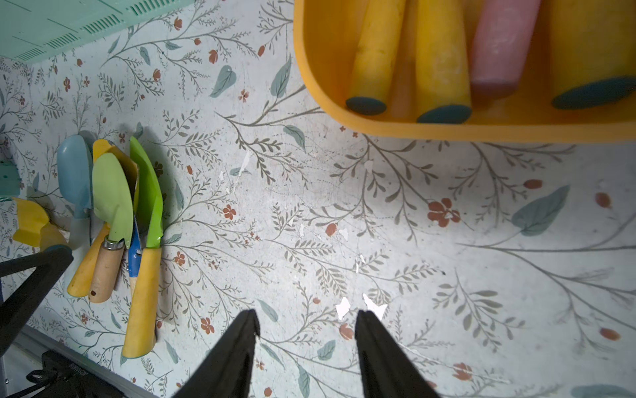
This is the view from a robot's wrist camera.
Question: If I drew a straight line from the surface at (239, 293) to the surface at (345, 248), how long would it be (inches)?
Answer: Around 4.7 inches.

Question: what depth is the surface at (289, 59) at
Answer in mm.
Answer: Around 183 millimetres.

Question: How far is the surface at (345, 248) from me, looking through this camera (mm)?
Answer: Around 179 millimetres.

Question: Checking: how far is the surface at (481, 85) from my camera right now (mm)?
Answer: Around 115 millimetres.

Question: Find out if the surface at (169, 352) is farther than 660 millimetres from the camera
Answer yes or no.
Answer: No.

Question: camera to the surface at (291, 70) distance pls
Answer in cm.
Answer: Around 18.3 centimetres.

